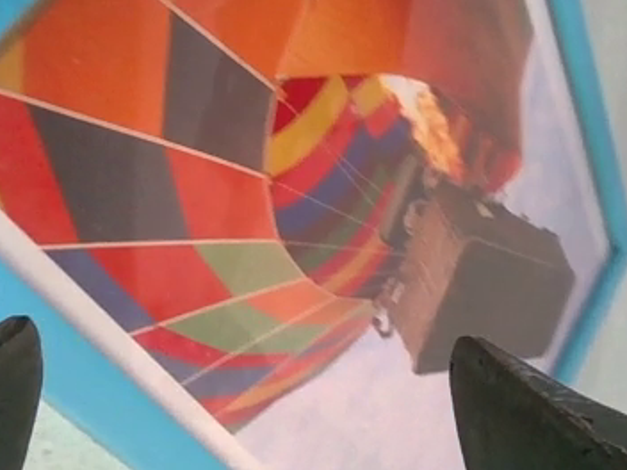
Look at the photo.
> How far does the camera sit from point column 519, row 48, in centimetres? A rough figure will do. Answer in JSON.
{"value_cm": 41}
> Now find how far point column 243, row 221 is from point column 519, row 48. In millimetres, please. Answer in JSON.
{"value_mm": 208}
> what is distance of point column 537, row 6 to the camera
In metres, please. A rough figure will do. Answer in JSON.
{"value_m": 0.42}
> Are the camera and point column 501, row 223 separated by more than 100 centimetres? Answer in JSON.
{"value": false}
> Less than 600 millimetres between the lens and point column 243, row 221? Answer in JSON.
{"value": true}
